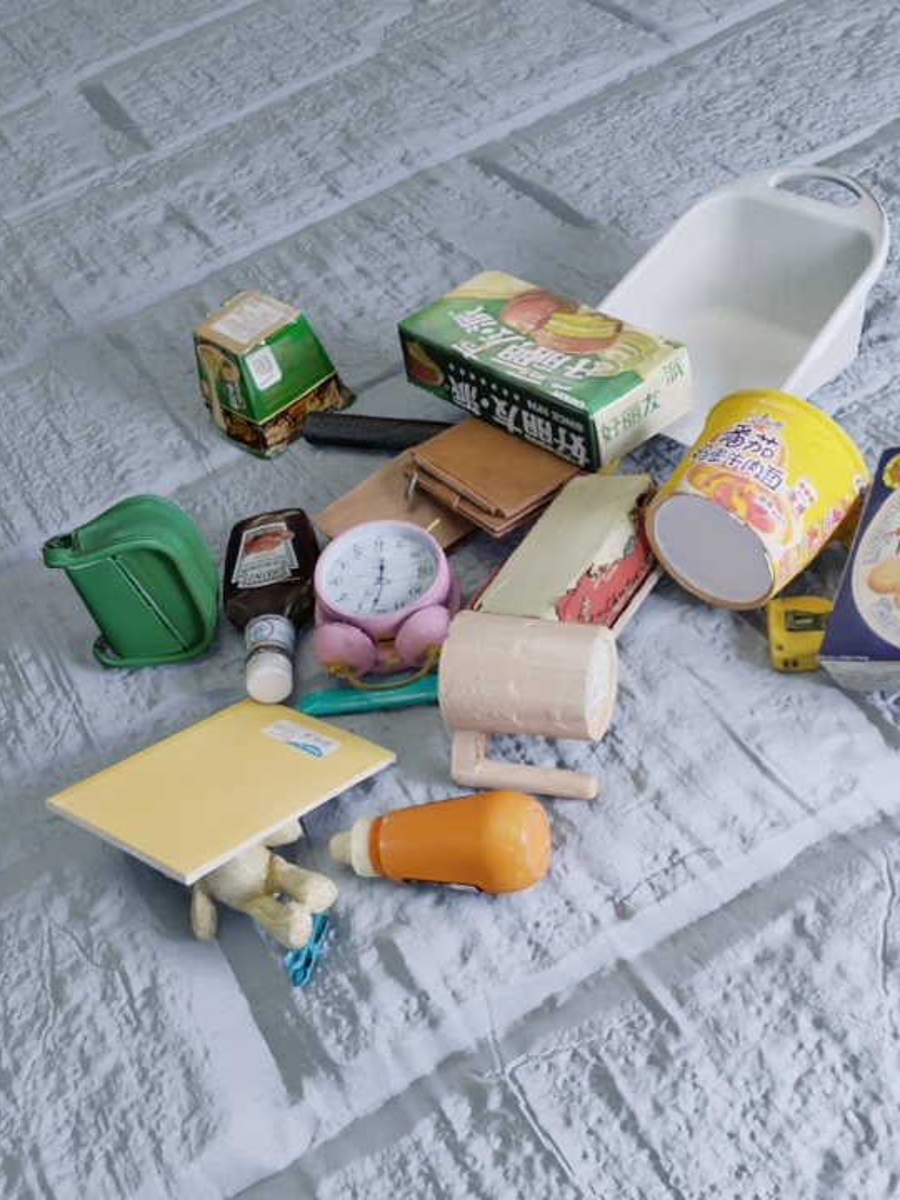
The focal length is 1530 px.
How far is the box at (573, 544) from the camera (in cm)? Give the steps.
Edges: (478, 593), (648, 592)
Physical size ≈ 12.6 cm
Size in pixels = √((648 - 478)² + (593 - 592)²) = 170 px
Depth = focal length · physical size / size in pixels = 1530 · 12.6 / 170 = 113.4 cm
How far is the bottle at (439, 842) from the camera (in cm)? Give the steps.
Edges: (329, 842), (551, 842)
Physical size ≈ 14.7 cm
Size in pixels = 551 - 329 = 222 px
Depth = focal length · physical size / size in pixels = 1530 · 14.7 / 222 = 101.3 cm
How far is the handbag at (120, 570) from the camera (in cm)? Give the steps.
Edges: (111, 506), (190, 660)
Physical size ≈ 13.8 cm
Size in pixels = √((190 - 111)² + (660 - 506)²) = 173 px
Depth = focal length · physical size / size in pixels = 1530 · 13.8 / 173 = 122.0 cm
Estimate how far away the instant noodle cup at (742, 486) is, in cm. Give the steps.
Edges: (821, 410), (678, 584)
Physical size ≈ 16.3 cm
Size in pixels = √((821 - 678)² + (584 - 410)²) = 225 px
Depth = focal length · physical size / size in pixels = 1530 · 16.3 / 225 = 110.8 cm
